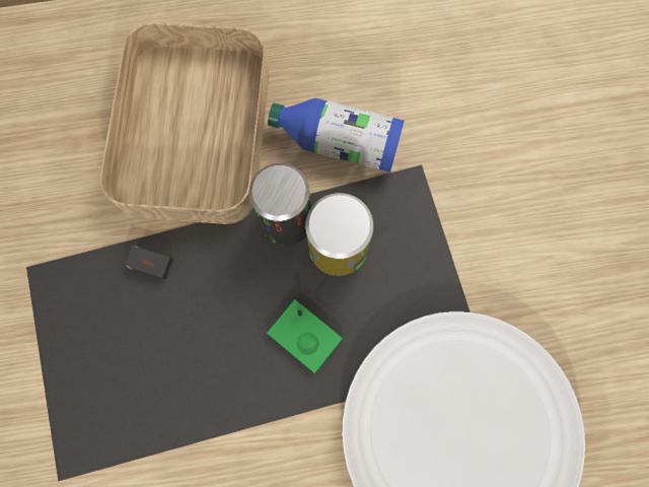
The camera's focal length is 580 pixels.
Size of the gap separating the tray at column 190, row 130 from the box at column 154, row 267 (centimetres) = 4.0
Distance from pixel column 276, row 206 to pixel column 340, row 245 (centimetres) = 8.0
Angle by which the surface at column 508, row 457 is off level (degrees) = 0
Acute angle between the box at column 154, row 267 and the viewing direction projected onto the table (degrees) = 70
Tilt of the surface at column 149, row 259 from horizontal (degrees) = 0
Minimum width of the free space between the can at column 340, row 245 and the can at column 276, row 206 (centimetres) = 0.4
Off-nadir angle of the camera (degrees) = 14
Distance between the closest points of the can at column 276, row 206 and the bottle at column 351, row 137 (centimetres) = 5.6
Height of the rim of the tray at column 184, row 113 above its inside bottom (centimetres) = 5.2
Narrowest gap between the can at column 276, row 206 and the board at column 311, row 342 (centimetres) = 7.0
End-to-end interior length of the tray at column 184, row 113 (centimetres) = 24.5
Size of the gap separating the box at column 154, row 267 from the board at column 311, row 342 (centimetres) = 14.6
